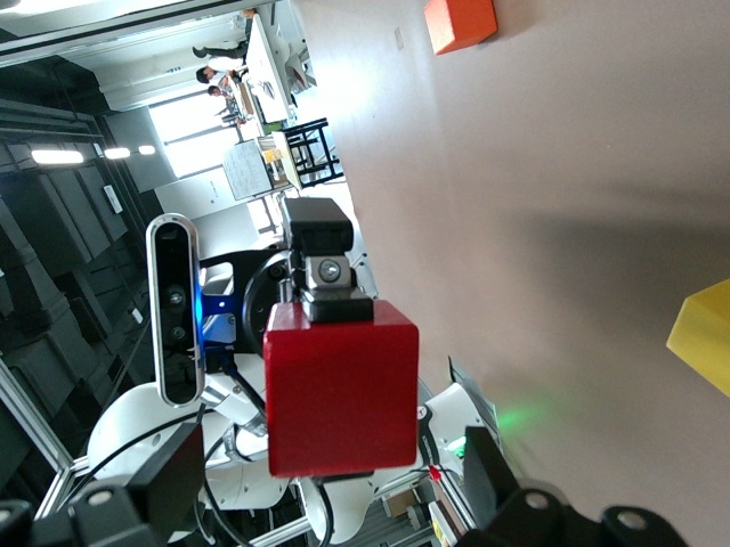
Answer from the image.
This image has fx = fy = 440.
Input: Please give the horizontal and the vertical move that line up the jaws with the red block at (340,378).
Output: It needs 0.1 cm right and 2.1 cm up.
